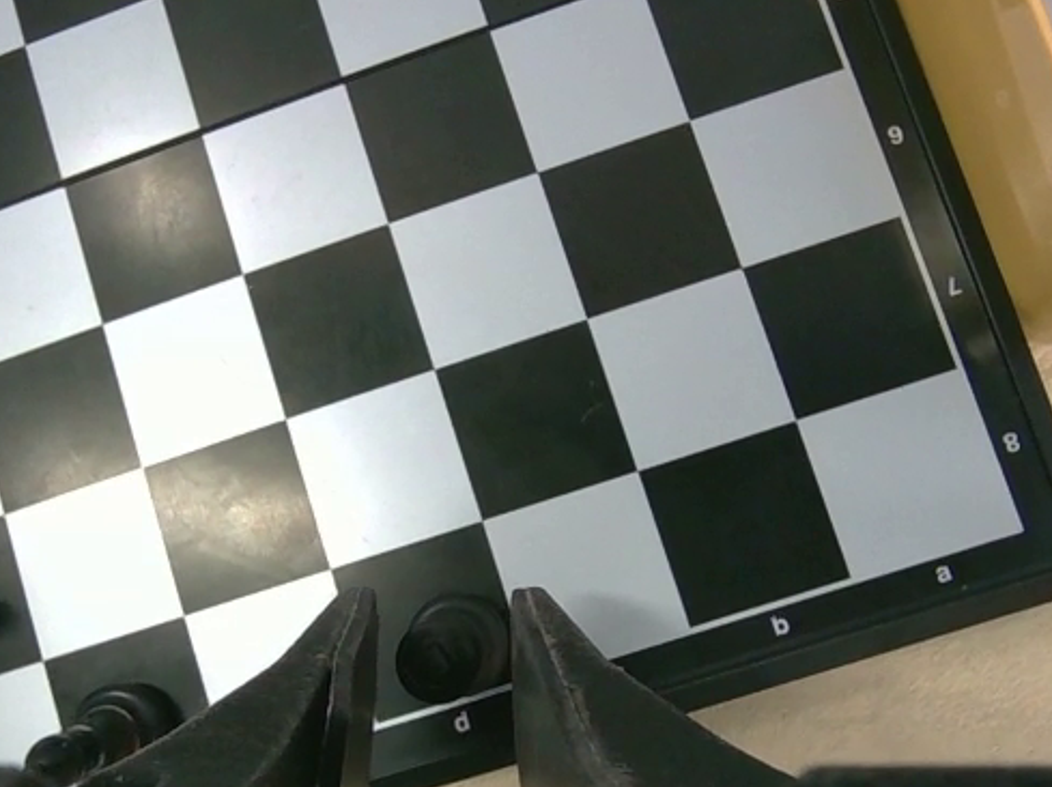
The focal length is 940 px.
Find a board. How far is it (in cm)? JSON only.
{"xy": [183, 304], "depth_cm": 19.2}
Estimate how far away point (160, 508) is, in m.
0.190
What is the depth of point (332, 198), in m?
0.190
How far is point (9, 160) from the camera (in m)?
0.198
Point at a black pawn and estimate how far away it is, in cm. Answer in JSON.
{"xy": [457, 637], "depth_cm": 18.2}
